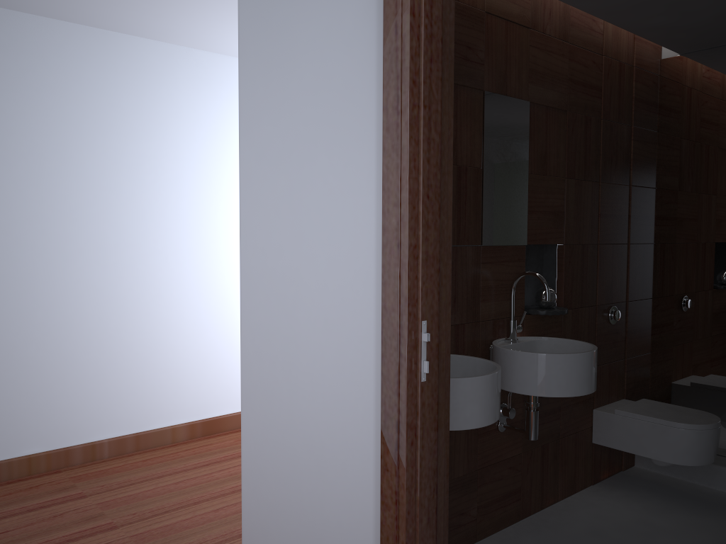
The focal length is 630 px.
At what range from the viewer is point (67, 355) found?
139 inches

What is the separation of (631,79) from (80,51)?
302 centimetres

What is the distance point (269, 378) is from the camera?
1908 millimetres

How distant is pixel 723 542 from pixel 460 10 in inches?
98.0

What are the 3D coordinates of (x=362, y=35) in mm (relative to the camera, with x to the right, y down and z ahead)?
(-1, -577, 1530)

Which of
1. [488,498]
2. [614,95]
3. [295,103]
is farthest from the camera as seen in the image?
[614,95]

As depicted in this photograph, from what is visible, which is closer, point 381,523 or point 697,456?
point 381,523

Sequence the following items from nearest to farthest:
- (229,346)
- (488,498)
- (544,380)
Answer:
(544,380), (488,498), (229,346)

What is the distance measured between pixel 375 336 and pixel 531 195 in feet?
5.16

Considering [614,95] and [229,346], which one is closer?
[614,95]

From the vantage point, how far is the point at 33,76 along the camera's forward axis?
3.34 metres

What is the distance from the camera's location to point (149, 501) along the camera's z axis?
10.1 feet

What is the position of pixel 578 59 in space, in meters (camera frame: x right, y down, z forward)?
(1.04, -1.03, 3.03)

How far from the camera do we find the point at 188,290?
398cm

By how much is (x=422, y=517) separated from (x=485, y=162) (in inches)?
62.6

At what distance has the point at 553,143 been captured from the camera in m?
2.93

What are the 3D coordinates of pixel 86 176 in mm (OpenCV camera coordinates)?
(-1557, -538, 3544)

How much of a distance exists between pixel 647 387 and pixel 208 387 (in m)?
2.70

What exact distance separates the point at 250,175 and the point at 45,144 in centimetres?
203

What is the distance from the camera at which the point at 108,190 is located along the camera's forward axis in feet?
11.9

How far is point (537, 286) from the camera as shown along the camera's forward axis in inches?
122

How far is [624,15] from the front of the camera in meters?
2.88

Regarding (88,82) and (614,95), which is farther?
(88,82)
